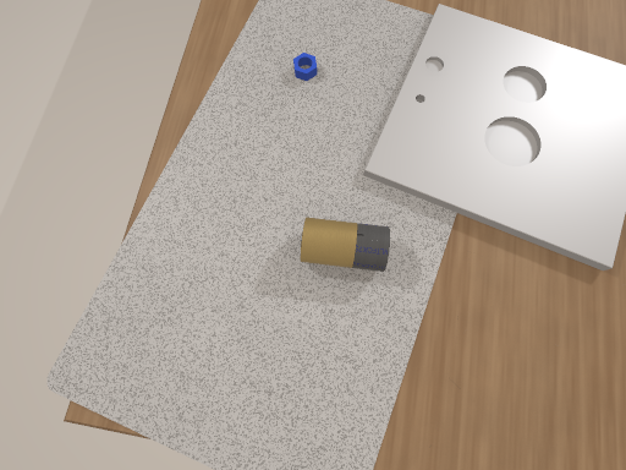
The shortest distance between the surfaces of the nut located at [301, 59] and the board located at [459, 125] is 0.074 metres.
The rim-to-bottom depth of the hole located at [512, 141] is 0.006 metres.
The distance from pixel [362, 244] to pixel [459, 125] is 0.138 metres.
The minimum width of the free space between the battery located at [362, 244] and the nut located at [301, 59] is 0.133 metres.
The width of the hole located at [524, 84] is 0.036 metres.
